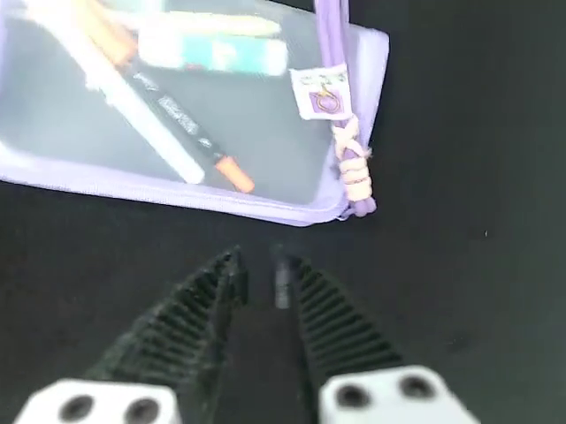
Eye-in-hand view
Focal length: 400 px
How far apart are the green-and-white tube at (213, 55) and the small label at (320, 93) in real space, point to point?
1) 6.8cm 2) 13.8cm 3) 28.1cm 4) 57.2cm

1)

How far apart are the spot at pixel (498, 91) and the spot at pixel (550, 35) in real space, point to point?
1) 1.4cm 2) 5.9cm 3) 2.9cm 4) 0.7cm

2)

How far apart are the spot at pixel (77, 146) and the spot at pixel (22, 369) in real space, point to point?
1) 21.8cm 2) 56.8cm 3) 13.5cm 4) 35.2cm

3)

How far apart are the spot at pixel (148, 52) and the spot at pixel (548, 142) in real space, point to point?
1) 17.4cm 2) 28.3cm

2)

